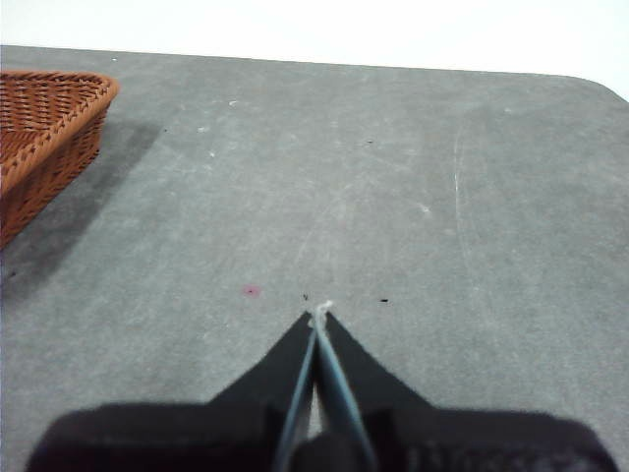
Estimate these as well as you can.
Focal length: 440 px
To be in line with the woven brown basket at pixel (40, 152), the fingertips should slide 20 cm to the left.
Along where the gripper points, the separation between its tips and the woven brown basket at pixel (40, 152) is 20 cm.
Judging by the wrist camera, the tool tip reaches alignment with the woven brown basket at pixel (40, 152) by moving up.
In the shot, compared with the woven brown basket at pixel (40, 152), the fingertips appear lower.
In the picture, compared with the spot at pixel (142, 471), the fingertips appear higher.
